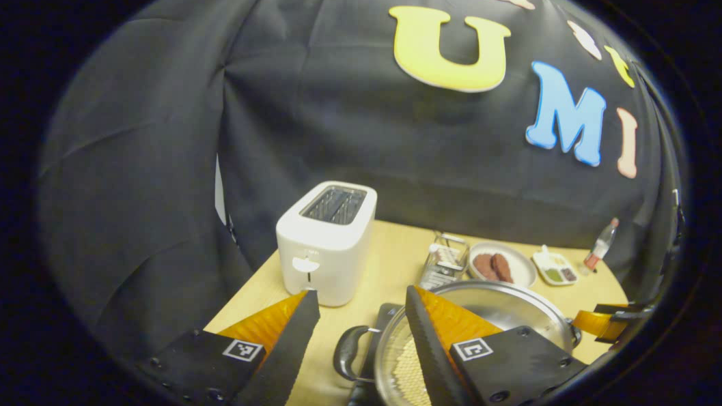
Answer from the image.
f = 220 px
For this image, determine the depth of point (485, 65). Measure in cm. roughly 41.7 cm
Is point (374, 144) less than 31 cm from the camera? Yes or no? no
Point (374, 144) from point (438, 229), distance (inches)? roughly 14.1 in
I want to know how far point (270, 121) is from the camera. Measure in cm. roughly 59.8 cm
